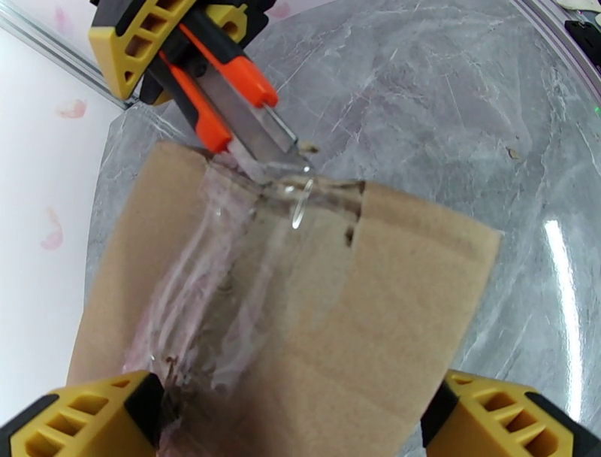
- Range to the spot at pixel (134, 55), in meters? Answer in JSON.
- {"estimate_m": 0.104}
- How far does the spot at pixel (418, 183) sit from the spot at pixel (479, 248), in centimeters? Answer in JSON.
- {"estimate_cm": 19.0}
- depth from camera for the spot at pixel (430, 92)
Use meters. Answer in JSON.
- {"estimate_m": 0.251}
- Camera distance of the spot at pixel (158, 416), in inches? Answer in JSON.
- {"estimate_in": 3.4}
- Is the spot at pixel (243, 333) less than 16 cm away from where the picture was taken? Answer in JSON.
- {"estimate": true}
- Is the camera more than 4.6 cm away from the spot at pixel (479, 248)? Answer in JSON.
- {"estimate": true}
